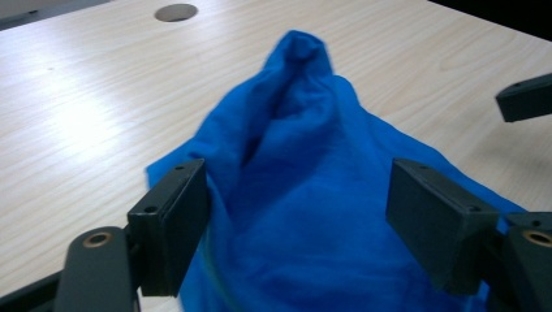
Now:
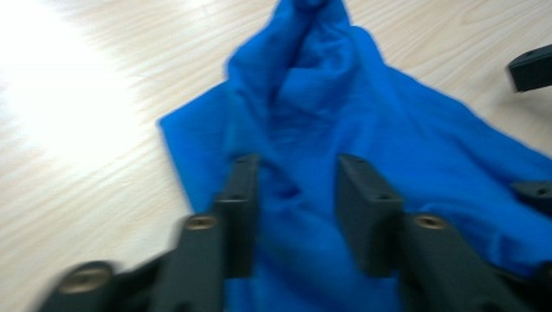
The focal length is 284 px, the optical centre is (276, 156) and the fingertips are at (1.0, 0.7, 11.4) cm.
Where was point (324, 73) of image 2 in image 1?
[304, 122]
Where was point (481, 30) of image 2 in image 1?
[457, 77]
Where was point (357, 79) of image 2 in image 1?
[335, 127]
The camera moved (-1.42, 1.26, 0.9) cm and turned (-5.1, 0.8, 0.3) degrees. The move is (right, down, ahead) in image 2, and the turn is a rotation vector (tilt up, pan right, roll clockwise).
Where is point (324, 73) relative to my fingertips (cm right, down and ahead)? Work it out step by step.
Match in image 1: (304, 122)
Lens distortion: small
With the camera's turn undone = (304, 122) rotated by (5.1, -0.8, -0.3) degrees = (300, 96)
Disparity in x = 300 − 324 = -24 px
Pixels from centre = 300 − 276 = 24 px
Depth = (focal length × move right − pixels from centre × move ahead) / disparity = (284 × (-1.42) − 24 × 0.9) / (-24) = (-403.28 − 21.6) / (-24) = -424.88 / (-24) = 17.7 cm
Right of the camera = (x − centre x) × depth / focal length = (324 − 276) × 17.7 / 284 = 3.0 cm
Down from the camera = (y − centre y) × depth / focal length = (73 − 156) × 17.7 / 284 = -5.2 cm
From the fingertips = (right, down, depth) − fingertips = (3.0, -5.2, 17.7) − (1.0, 0.7, 11.4) = (2.0, -5.9, 6.3) cm
Would closing now pinch that exact spot? no
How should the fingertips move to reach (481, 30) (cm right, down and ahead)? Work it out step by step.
Match in image 1: (457, 77)
Lens distortion: small
With the camera's turn undone = (457, 77) rotated by (5.1, -0.8, -0.3) degrees = (456, 49)
Disparity in x = 456 − 481 = -25 px
Pixels from centre = 456 − 276 = 180 px
Depth = (focal length × move right − pixels from centre × move ahead) / disparity = (284 × (-1.42) − 180 × 0.9) / (-25) = (-403.28 − 162) / (-25) = -565.28 / (-25) = 22.6 cm
Right of the camera ≈ 16.5 cm
Down from the camera ≈ -10.2 cm
From the fingertips = (right, down, depth) − fingertips = (16.5, -10.2, 22.6) − (1.0, 0.7, 11.4) = (15.5, -10.9, 11.2) cm
Would closing now pinch that exact spot? no
